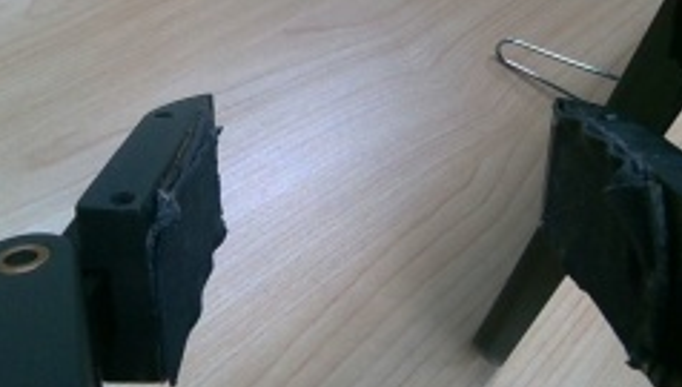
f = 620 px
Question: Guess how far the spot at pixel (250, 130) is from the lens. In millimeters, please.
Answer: The spot at pixel (250, 130) sits about 239mm away.

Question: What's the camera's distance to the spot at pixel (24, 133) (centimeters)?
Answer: Somewhere near 21cm.

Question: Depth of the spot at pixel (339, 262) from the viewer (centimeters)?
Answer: 23cm or so.

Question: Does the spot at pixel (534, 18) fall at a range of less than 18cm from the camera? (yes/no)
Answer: No

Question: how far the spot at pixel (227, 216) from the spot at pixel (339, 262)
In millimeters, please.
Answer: Around 44mm.

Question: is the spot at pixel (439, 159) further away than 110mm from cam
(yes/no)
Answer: Yes

